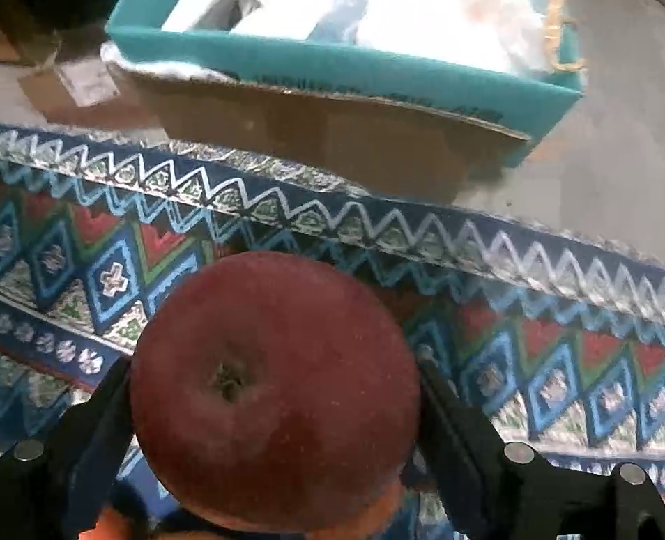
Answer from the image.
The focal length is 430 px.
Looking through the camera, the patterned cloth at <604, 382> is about 18 cm away.
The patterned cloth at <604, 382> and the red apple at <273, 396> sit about 18 cm from each other.
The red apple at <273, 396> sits 8 cm from the camera.
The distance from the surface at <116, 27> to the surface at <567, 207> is 67 cm.
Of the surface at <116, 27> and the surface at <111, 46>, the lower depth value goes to the surface at <116, 27>.
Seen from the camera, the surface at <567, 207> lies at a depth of 63 cm.
